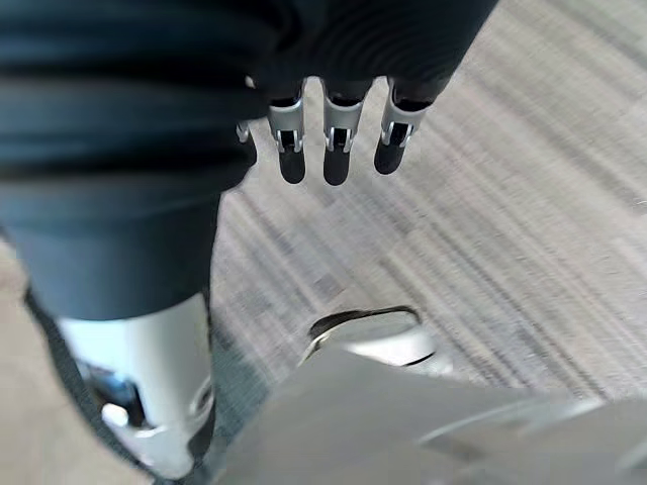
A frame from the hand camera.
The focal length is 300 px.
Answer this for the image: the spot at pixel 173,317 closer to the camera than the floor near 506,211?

yes

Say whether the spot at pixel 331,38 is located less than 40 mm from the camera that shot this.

no

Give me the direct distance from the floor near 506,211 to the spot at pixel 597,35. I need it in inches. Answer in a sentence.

The direct distance between the floor near 506,211 and the spot at pixel 597,35 works out to 16 in.

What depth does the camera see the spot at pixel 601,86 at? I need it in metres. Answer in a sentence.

In this image, the depth of the spot at pixel 601,86 is roughly 0.53 m.

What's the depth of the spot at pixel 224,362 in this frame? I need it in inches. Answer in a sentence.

In camera coordinates, the spot at pixel 224,362 has a depth of 20 in.

